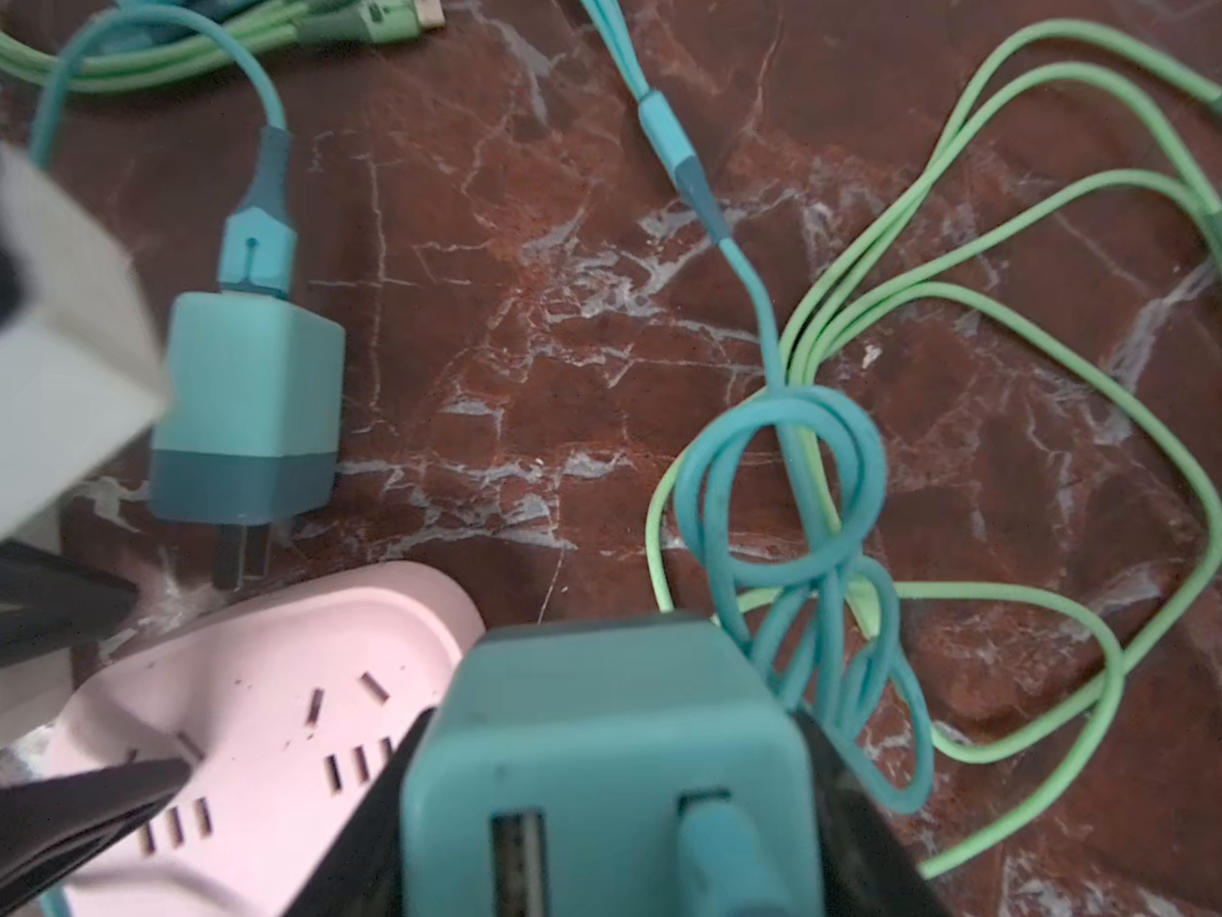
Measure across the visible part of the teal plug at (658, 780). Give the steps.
Actual size ≈ 4.0 cm
Opposite edges: (405, 780), (812, 780)
Apparent size = 812 − 405 = 407 px
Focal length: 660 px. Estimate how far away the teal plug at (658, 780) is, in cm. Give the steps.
Distance = focal length × actual size ÷ apparent size = 660 × 4.0 ÷ 407 = 6.5 cm
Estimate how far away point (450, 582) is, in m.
0.17
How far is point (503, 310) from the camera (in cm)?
18.2
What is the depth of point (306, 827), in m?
0.14
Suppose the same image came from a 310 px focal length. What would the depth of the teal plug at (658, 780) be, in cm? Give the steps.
Distance = focal length × actual size ÷ apparent size = 310 × 4.0 ÷ 407 = 3.0 cm
